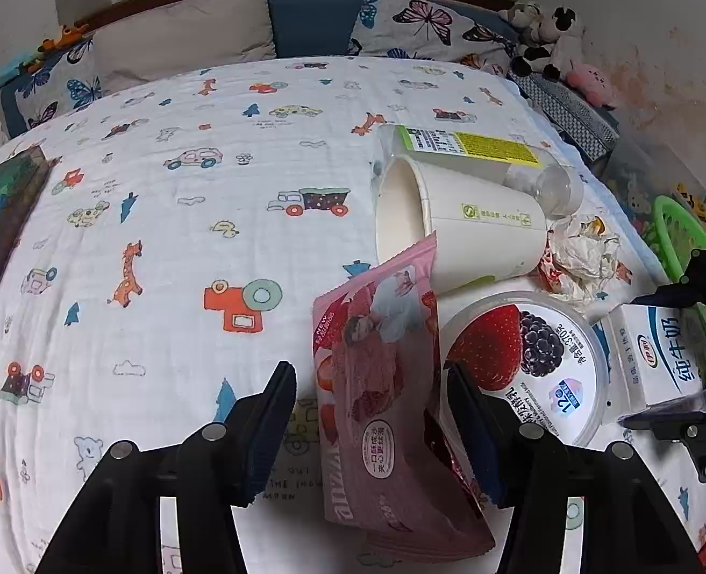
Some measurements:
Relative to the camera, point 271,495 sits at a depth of twelve centimetres.
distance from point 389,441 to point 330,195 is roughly seventeen centimetres
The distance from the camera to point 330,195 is twenty-two centimetres.
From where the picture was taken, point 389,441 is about nine centimetres away.
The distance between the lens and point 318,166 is twenty-four centimetres.
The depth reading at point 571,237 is fifteen centimetres.
